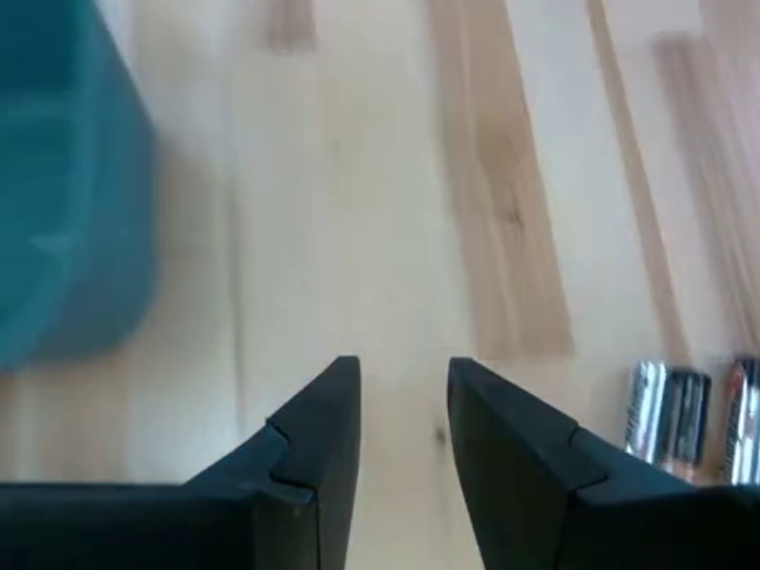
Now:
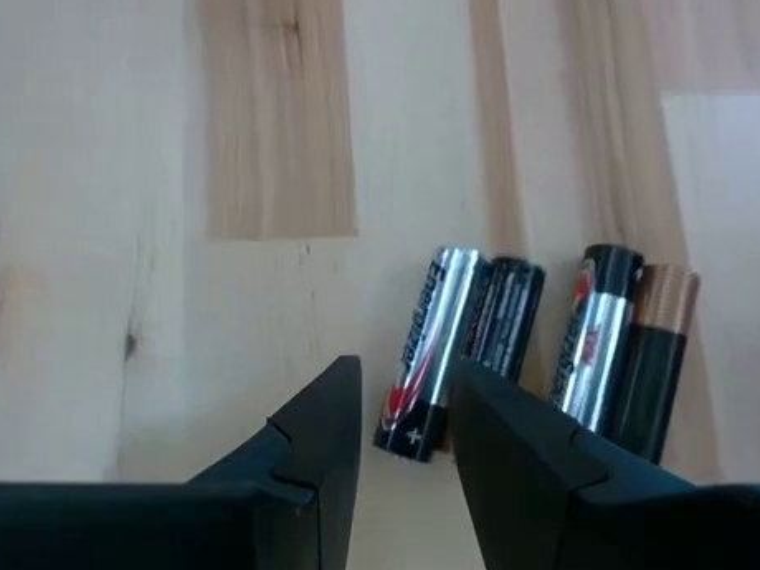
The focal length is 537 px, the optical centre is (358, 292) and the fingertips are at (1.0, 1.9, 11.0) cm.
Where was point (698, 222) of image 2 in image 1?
out of view
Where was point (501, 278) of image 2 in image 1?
[683, 380]
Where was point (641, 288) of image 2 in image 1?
out of view
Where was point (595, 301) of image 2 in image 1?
[748, 393]
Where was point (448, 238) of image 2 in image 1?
[639, 354]
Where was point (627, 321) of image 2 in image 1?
out of view
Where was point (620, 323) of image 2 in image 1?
out of view
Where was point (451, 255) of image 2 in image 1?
[647, 367]
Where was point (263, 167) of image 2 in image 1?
[506, 312]
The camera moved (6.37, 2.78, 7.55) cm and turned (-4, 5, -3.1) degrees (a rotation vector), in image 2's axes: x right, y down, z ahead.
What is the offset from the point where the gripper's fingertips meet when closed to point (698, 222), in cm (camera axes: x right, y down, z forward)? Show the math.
Match in image 1: out of view, so can't triangulate
Depth by eye: about 14.0 cm
Right of the camera: about 9.0 cm
Down from the camera: about -1.9 cm
From the fingertips = (right, down, depth) - fingertips = (9.0, -1.9, 14.0) - (1.0, 1.9, 11.0) = (8.0, -3.8, 3.0) cm
Between the fingers? no
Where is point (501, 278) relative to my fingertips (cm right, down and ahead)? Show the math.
Match in image 1: (683, 380)
Lens distortion: small
Corrected for the turn = (683, 380) rotated by (4, -5, 3.1) degrees = (615, 354)
Shift in x = 615 - 501 = 114 px
Pixels from centre = 615 - 358 = 257 px
Depth = (focal length * move right - pixels from centre * move ahead) / shift = (537 * 6.37 - 257 * 7.55) / 114 = (3420.69 - 1940.35) / 114 = 1480.34 / 114 = 13.0 cm
Right of the camera = (x - centre x) * depth / focal length = (501 - 358) * 13.0 / 537 = 3.5 cm
Down from the camera = (y - centre y) * depth / focal length = (278 - 292) * 13.0 / 537 = -0.3 cm
From the fingertips = (right, down, depth) - fingertips = (3.5, -0.3, 13.0) - (1.0, 1.9, 11.0) = (2.5, -2.2, 2.0) cm
Between the fingers? no
